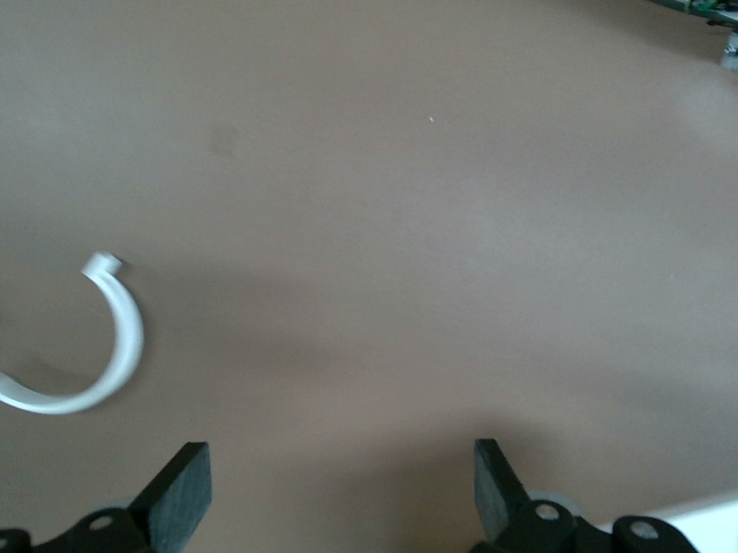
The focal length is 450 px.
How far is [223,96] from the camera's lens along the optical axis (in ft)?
1.481

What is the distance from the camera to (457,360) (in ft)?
1.618

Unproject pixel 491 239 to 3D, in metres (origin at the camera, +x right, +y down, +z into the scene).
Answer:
(0.129, -0.046, 0.483)

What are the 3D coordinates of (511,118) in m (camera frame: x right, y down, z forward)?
(0.147, -0.174, 0.472)

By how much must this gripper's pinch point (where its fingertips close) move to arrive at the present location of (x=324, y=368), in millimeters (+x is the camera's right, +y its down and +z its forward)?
(-42, 32, 320)

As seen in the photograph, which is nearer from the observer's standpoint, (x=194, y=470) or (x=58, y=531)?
(x=194, y=470)

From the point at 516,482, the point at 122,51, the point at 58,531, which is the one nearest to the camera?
the point at 516,482

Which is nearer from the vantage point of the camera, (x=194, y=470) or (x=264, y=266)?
(x=194, y=470)

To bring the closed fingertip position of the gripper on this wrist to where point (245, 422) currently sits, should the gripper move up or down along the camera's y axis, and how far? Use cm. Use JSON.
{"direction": "down", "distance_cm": 9.1}

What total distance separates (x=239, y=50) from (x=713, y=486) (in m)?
0.724

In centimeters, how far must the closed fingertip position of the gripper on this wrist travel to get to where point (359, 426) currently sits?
34.3

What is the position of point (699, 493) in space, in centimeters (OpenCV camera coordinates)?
(38.7, 25.2, 52.6)

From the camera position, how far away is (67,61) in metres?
0.439

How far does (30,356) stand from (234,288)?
0.224 meters

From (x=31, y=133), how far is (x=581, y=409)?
654 millimetres

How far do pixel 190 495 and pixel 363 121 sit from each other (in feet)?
1.325

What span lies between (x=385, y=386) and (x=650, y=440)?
1.046ft

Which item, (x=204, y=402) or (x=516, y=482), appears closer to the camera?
(x=516, y=482)

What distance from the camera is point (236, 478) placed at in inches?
19.27

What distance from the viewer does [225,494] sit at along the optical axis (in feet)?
1.609

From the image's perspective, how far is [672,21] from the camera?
0.473 meters

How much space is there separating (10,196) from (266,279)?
268 millimetres

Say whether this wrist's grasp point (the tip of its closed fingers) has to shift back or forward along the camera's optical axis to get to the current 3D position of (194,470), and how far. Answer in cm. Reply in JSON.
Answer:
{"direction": "back", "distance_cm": 2.6}

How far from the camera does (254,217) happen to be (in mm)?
465

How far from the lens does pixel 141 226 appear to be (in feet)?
1.504

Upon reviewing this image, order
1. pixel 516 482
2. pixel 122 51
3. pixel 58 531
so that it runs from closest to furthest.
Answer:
1. pixel 516 482
2. pixel 122 51
3. pixel 58 531

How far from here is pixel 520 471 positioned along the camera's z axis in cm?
51.0
